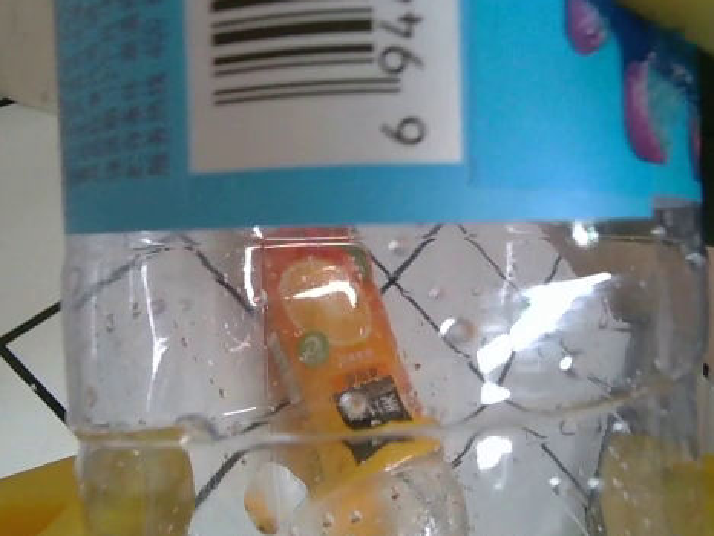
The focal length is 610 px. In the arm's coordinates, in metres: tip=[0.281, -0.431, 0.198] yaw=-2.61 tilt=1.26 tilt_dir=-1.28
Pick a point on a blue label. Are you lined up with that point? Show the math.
Blue label: at (360, 26)
Going straight down, the gripper lands: below the image
Gap right in the image ≈ -0.043 m
Gap up in the image ≈ 0.010 m
Image right, in the arm's axes = (cos(yaw), sin(yaw)) = (cos(-2.61), sin(-2.61)) = (-0.862, -0.507)
Image up, in the arm's axes = (-sin(yaw), cos(yaw)) = (0.507, -0.862)
Move = gap right × image right + gap up × image up = -0.043 × (-0.862, -0.507) + 0.010 × (0.507, -0.862) = (0.042, 0.013) m
New position = tip + move = (0.281, -0.431) + (0.042, 0.013) = (0.323, -0.418) m
Distance to move = √(0.042² + 0.013²) = 0.044 m
Lined up (within 0.02 m)? 0.044 ≥ 0.02, so no
